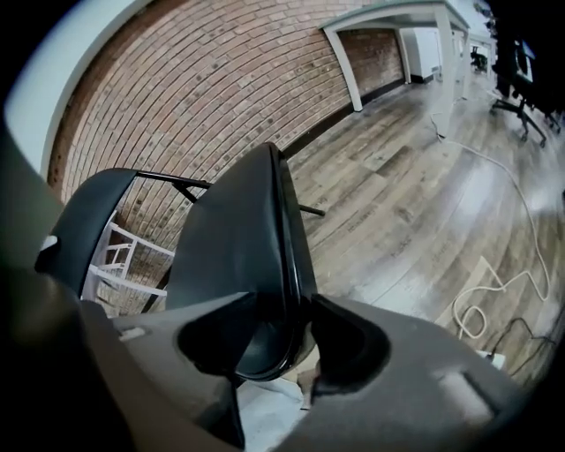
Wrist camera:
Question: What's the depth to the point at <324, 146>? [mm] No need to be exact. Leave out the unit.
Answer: 832

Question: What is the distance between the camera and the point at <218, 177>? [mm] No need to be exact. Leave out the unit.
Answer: 828

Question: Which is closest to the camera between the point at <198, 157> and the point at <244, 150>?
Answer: point at <198, 157>

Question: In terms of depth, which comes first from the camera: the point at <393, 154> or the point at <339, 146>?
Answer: point at <393, 154>

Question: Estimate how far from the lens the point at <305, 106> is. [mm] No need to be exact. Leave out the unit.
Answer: 741

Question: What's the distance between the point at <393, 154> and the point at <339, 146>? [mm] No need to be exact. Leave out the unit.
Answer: 339

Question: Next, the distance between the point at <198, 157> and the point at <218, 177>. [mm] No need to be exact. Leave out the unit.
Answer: 185

